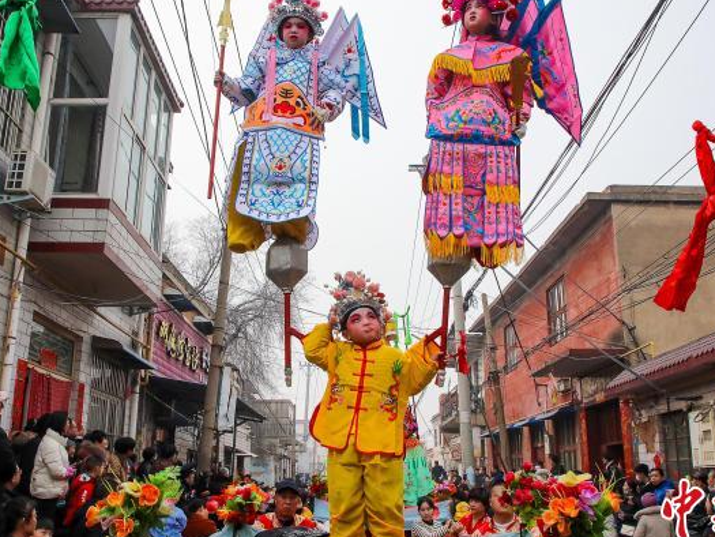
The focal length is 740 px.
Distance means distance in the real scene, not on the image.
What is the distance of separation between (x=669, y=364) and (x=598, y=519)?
974cm

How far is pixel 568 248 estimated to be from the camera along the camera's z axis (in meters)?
20.4

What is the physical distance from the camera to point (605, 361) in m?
17.4

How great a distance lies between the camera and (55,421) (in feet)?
20.8

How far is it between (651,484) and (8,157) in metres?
9.40

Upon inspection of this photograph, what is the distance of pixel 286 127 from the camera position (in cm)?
546

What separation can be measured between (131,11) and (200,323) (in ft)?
40.1

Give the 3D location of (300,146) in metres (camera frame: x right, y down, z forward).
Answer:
(-0.42, -0.90, 5.43)

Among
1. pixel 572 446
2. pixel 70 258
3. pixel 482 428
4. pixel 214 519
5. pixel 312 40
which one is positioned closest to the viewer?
pixel 312 40

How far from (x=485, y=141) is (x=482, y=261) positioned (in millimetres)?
873

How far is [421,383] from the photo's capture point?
491cm

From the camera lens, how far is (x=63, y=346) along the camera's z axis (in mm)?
12017

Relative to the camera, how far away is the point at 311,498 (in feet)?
36.1

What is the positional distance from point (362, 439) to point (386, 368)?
544mm

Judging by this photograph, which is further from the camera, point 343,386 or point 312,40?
point 312,40

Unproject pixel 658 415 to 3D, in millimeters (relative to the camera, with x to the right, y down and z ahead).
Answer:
(6151, 2990, 15085)

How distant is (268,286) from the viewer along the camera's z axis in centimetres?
2639

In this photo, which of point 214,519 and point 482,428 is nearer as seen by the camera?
point 214,519

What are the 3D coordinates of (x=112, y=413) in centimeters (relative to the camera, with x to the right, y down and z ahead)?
(-479, 283, 1444)

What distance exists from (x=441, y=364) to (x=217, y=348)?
6.97 m

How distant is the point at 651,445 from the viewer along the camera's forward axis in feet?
50.3

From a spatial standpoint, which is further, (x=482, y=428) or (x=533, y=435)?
(x=482, y=428)

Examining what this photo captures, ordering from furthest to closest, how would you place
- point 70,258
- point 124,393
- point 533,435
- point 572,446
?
point 533,435
point 572,446
point 124,393
point 70,258
